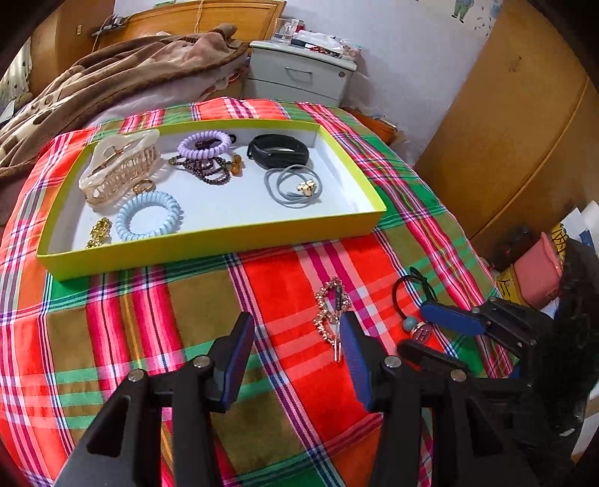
[request] Can the camera see the grey bedside cabinet right now?
[reply] Yes.
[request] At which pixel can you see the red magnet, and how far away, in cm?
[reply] Can't see any red magnet.
[request] Point to a yellow-green tray.
[reply] (209,242)
